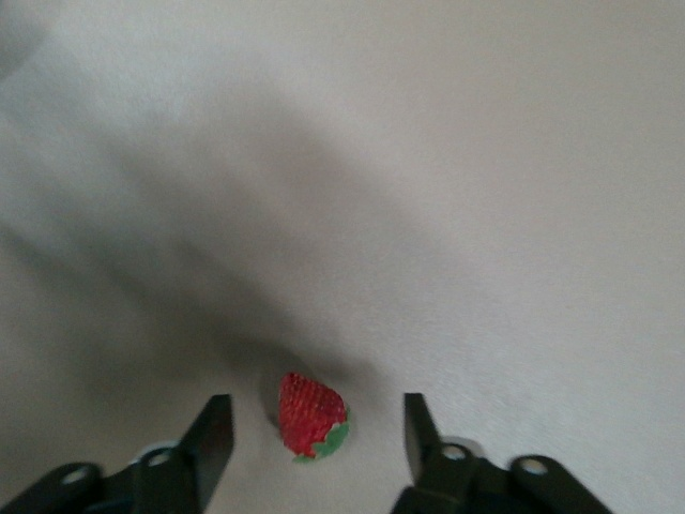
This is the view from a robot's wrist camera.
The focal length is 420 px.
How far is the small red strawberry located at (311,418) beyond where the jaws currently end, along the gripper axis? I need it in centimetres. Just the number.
1.2
